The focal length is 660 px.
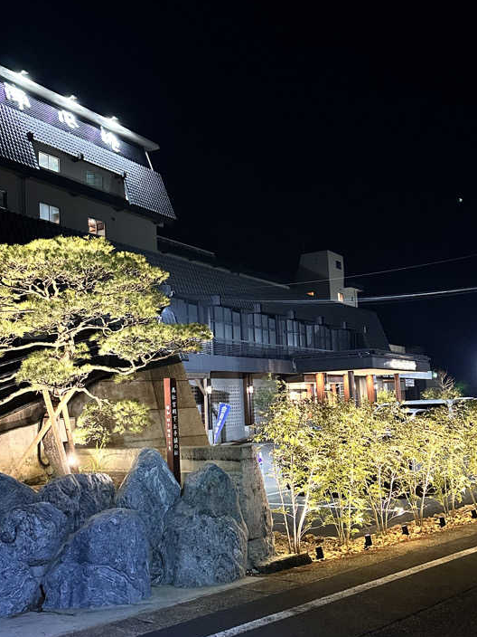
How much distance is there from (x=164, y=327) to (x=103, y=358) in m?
4.20

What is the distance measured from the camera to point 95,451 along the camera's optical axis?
14.0 metres

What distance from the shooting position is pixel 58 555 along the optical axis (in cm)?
799

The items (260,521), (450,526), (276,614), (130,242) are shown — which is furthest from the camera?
(130,242)

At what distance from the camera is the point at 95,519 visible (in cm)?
784

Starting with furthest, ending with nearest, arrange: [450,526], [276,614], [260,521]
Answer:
1. [450,526]
2. [260,521]
3. [276,614]

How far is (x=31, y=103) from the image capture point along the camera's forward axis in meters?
29.5

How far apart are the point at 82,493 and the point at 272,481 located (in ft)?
27.1

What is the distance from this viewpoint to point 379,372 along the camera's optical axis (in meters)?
38.2

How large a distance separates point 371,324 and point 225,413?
2192cm

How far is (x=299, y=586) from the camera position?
7.74 m

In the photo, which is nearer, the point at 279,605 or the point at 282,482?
the point at 279,605

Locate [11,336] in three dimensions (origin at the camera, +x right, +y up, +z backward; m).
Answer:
(-4.37, -0.34, -12.97)

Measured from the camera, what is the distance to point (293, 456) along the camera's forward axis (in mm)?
9938

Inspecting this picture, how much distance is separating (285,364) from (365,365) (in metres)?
4.37

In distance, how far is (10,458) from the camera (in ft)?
45.3

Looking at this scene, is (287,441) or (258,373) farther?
(258,373)

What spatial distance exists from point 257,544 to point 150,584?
1.73m

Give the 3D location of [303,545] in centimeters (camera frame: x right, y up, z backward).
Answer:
(99, -340, -986)

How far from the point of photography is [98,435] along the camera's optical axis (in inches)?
558

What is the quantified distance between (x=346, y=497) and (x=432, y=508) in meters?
4.55

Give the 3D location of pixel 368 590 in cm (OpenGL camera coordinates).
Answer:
(147, -307, -740)

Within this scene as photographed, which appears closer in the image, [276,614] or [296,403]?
[276,614]
